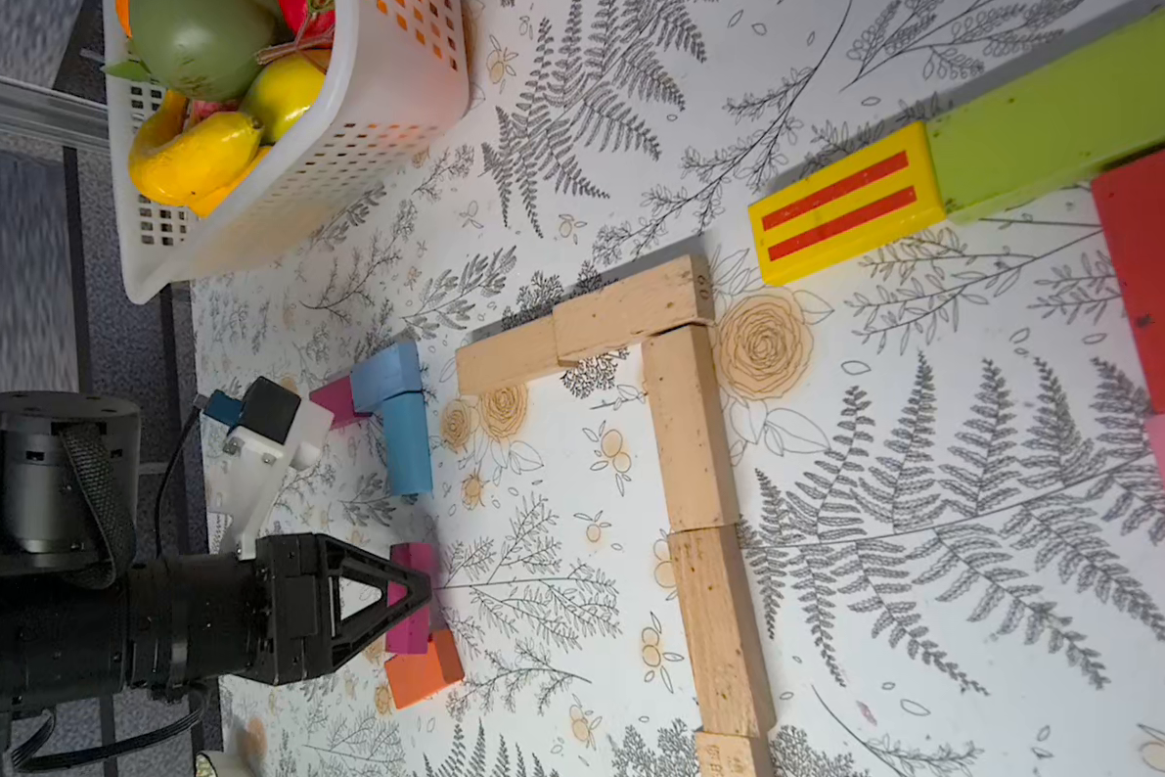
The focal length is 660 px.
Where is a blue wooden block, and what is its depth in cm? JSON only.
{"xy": [382, 374], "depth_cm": 42.6}
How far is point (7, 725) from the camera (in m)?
0.282
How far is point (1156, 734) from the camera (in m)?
0.181
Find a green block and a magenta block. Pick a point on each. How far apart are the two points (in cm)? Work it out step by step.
Green block: pixel (1133, 92), depth ≈ 16.9 cm
Magenta block: pixel (409, 639), depth ≈ 40.6 cm
Offset across the image ≈ 29.3 cm
Depth offset = 40.6 - 16.9 = 23.7 cm
Straight-line distance = √(offset across the image² + depth offset²) = √(29.3² + 23.7²) = 37.7 cm
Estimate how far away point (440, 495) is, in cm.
40.8
